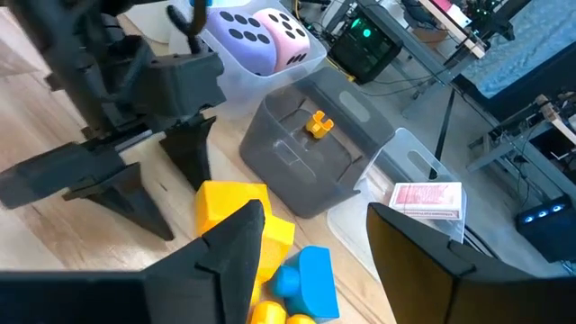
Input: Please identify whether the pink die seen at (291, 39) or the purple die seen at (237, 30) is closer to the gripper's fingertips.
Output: the purple die
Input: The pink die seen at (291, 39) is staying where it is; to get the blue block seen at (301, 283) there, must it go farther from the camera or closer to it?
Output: farther
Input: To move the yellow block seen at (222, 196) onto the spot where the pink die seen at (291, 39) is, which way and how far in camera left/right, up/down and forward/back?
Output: 0.055 meters right, then 0.194 meters up, then 0.166 meters forward
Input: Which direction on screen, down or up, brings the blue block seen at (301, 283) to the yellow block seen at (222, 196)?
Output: up
